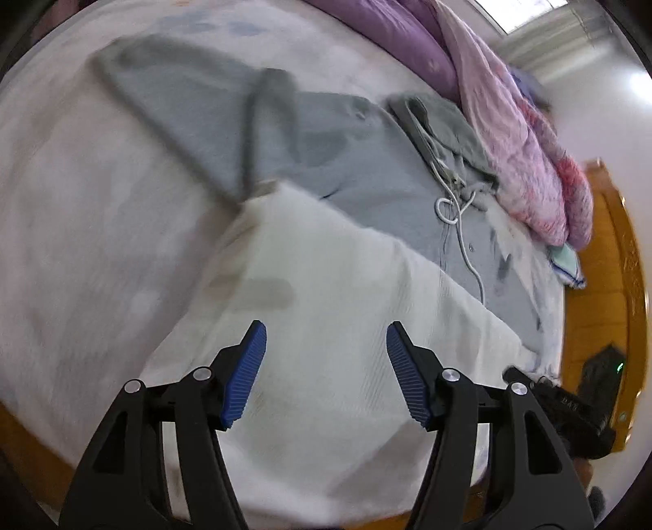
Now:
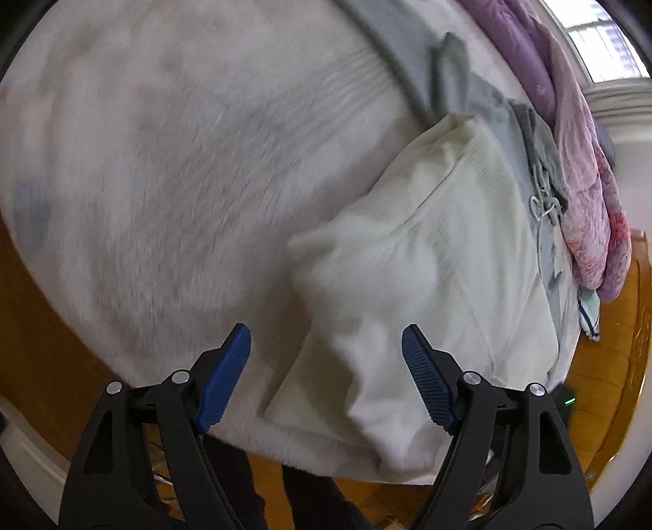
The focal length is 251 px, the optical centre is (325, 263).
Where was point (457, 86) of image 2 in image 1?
[278, 133]
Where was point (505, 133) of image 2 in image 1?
[376, 147]
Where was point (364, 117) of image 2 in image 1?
[160, 248]
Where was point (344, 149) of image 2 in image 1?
[147, 293]
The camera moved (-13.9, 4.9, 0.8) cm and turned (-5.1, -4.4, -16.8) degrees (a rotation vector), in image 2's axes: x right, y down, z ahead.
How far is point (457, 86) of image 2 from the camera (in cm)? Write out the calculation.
In image 1: (278, 133)
Lens distortion: too large to triangulate
Depth by eye ≈ 20.4 cm
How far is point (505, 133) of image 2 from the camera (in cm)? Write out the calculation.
In image 1: (376, 147)
Lens distortion: too large to triangulate
Depth by eye ≈ 26.3 cm
